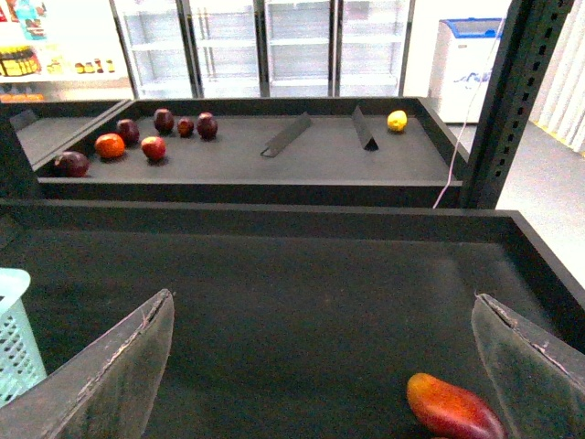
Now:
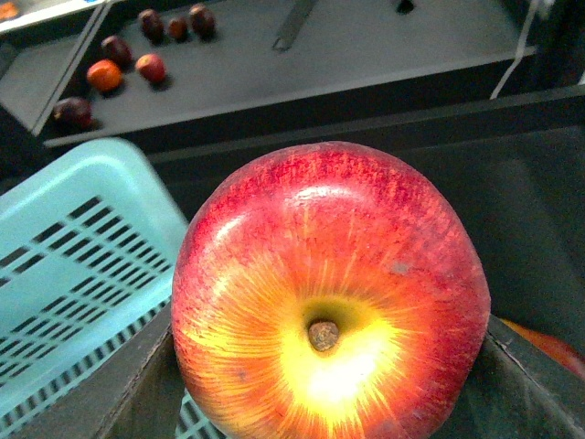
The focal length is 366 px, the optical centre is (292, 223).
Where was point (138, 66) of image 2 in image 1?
[143, 143]
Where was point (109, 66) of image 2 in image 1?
[117, 139]
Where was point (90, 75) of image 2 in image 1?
[98, 141]
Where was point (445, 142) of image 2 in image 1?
[390, 237]
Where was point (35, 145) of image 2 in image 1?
[28, 179]
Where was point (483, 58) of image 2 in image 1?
[423, 182]
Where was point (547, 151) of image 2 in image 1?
[471, 256]
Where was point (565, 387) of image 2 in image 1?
on the gripper
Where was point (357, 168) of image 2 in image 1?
moved
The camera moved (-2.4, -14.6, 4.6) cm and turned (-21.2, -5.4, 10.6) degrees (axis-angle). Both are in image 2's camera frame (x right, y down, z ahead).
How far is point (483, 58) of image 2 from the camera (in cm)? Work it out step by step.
In image 1: (423, 182)
Lens distortion: small
Without the rotation = (423, 182) rotated by (21.2, 5.4, -10.6) degrees = (459, -6)
Disparity in y = -6 - 58 = -64 px
Pixels from centre = -6 - 223 = -229 px
Depth = (focal length * move down - pixels from centre * move ahead) / disparity = (366 * (-14.6) - (-229) * 4.6) / (-64) = (-5343.6 - (-1053.4)) / (-64) = -4290.2 / (-64) = 67.0 cm
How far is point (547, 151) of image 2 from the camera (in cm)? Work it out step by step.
In image 1: (471, 256)
Lens distortion: small
Without the rotation = (471, 256) rotated by (21.2, 5.4, -10.6) degrees = (518, 75)
Disparity in y = 75 - 151 = -76 px
Pixels from centre = 75 - 223 = -148 px
Depth = (focal length * move down - pixels from centre * move ahead) / disparity = (366 * (-14.6) - (-148) * 4.6) / (-76) = (-5343.6 - (-680.8)) / (-76) = -4662.8 / (-76) = 61.4 cm
